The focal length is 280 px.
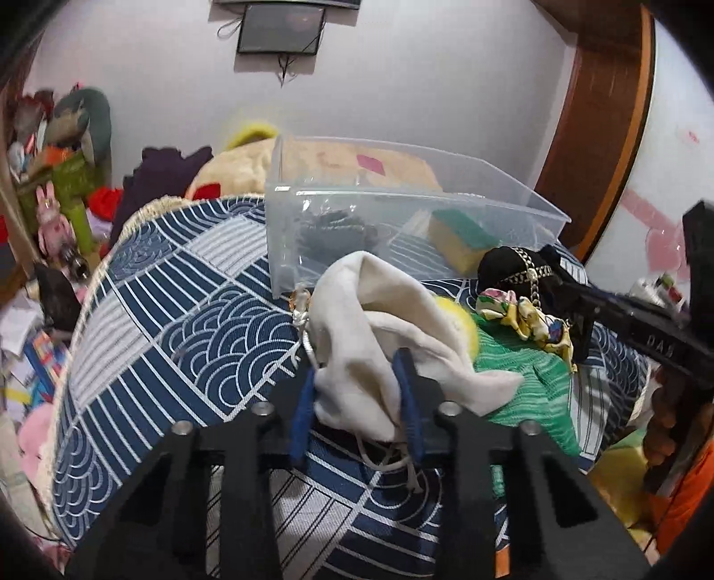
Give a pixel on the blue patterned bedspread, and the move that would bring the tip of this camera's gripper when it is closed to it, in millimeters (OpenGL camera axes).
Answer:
(179, 321), offset (-113, 14, -17)

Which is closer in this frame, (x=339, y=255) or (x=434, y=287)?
(x=339, y=255)

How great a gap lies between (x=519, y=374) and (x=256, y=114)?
59.73 inches

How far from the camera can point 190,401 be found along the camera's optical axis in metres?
0.114

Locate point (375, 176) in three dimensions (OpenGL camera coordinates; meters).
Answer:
(0.021, 0.127, -0.294)

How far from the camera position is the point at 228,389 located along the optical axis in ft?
0.406

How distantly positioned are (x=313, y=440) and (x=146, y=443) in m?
0.087

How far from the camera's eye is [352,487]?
0.097m

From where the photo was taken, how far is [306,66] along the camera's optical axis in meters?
1.028

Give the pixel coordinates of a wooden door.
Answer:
(594, 134)

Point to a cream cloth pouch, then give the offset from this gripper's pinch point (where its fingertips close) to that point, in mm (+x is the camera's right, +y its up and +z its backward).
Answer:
(371,330), offset (5, 19, 27)

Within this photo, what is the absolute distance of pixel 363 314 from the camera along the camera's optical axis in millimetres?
105

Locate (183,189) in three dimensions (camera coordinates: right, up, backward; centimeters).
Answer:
(-40.8, 23.4, -52.1)

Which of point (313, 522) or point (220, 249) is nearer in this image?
point (313, 522)

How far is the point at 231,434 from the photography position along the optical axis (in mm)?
64

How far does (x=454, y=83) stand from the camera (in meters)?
1.240

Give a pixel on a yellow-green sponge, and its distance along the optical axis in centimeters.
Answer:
[460,237], 17.8 centimeters

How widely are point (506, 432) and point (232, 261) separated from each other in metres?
0.204

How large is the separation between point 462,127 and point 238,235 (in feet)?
5.847

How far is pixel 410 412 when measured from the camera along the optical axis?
0.079 m

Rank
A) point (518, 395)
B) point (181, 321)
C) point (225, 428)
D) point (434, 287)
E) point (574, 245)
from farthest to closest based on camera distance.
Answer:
point (574, 245) > point (434, 287) > point (181, 321) > point (518, 395) > point (225, 428)
